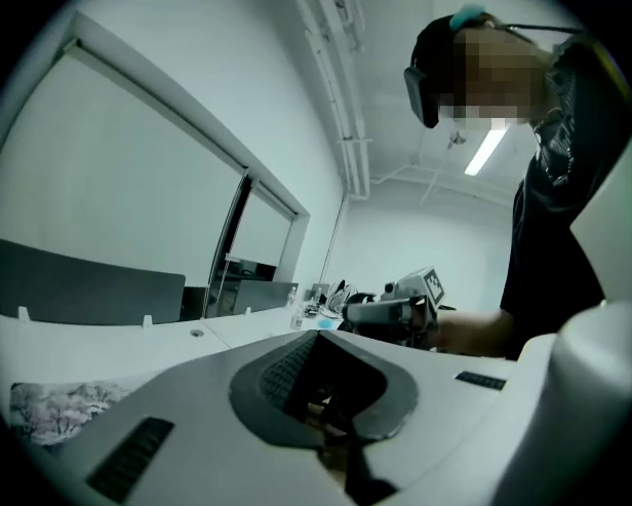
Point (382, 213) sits 2.693m from the camera.
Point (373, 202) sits 2.770m from the camera.
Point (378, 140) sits 1.994m from the camera.
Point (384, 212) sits 2.690m from the camera.
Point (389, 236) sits 2.591m from the camera.
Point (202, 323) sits 0.668m from the camera.
